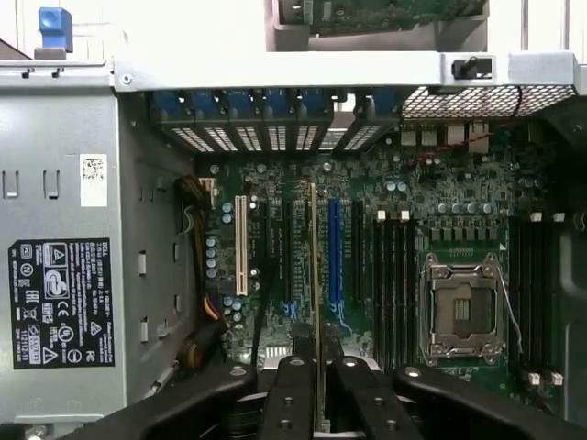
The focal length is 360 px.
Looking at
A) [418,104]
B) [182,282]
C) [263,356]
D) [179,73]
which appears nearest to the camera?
[179,73]

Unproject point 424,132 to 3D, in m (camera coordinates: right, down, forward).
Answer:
(0.114, -0.080, 0.311)

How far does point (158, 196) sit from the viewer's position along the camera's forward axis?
0.762 ft

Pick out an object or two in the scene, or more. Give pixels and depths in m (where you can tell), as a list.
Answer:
- ram (315, 276)
- motherboard (275, 196): 0.325 m
- processor socket (461, 307): 0.326 m

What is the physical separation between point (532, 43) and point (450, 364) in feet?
1.028

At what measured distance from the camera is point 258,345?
0.324 metres

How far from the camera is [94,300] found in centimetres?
17.8

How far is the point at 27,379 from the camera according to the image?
178 millimetres

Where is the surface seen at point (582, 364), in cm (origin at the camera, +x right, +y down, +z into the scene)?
(25.2, 12.2, 31.0)

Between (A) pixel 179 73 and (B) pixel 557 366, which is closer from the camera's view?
(A) pixel 179 73

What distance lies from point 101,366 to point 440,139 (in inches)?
11.80

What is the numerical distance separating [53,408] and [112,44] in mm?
304

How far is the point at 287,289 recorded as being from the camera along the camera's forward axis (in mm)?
317

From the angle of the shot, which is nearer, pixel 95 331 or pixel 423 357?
pixel 95 331

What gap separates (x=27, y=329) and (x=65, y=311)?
0.021 m

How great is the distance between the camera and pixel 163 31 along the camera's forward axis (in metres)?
0.331

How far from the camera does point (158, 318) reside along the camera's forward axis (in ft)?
0.748

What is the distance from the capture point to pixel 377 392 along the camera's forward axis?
0.292 ft
